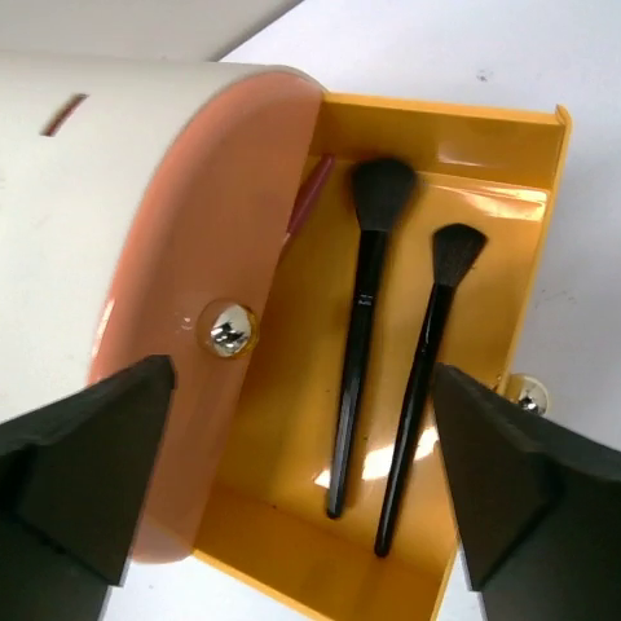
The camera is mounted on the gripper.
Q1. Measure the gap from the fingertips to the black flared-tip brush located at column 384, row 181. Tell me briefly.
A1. Looks like 6.1 inches.

